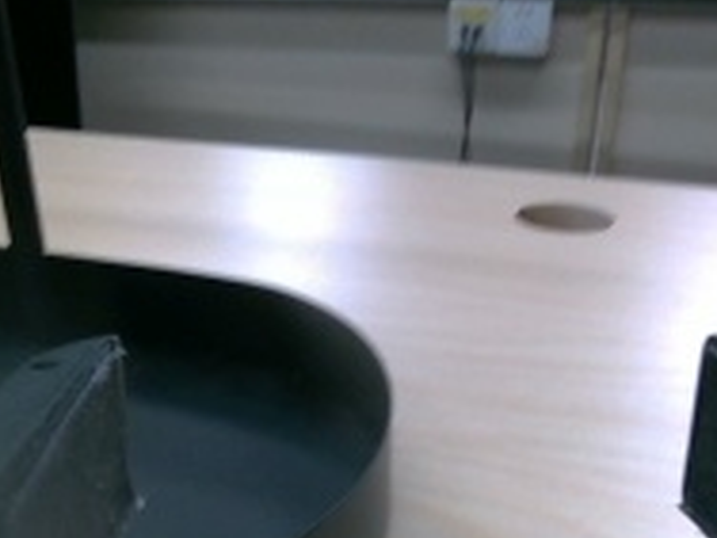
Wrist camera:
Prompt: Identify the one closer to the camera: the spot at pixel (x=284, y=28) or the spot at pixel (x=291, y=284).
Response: The spot at pixel (x=291, y=284).

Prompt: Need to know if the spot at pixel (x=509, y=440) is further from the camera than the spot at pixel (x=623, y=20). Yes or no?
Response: No.

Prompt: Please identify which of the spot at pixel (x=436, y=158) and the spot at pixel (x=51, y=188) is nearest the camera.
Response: The spot at pixel (x=51, y=188).

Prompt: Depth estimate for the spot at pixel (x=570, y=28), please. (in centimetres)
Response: 140 cm.

